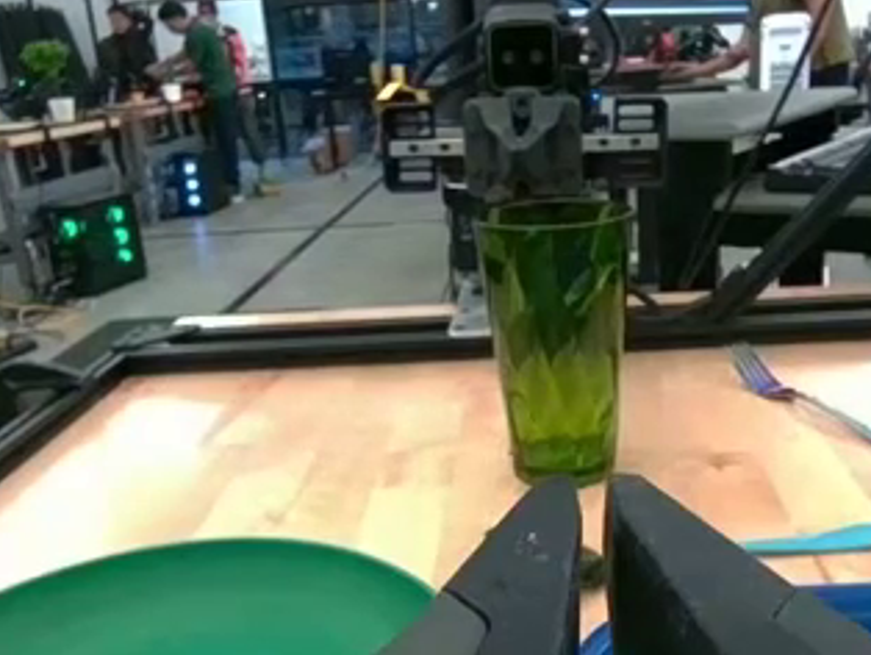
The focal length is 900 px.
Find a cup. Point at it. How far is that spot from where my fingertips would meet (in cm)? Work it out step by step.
Where the fingertips would meet: at (592, 531), depth ≈ 11.0 cm
Cup: at (547, 240), depth ≈ 48.1 cm
Forward = object depth − fingertip depth = 48.1 − 11.0 = 37.1 cm
Right of the fingertips ≈ 1.0 cm
Down from the fingertips ≈ -9.1 cm
Straight-line distance = √(forward² + right² + down²) = √(37.1² + 1.0² + (-9.1)²) = 38.2 cm
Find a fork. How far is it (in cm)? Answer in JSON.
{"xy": [758, 378], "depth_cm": 67.8}
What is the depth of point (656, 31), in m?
1.323
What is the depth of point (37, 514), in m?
0.553
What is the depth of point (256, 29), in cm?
552.8
